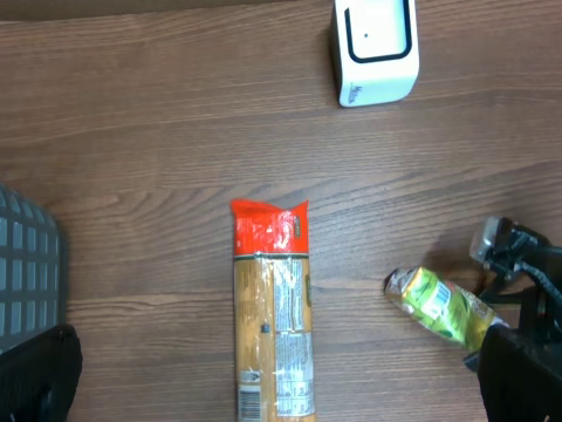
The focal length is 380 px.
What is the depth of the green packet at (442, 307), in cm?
39.5
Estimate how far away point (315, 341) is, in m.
0.432
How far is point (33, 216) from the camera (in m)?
0.374
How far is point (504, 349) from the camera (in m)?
0.080
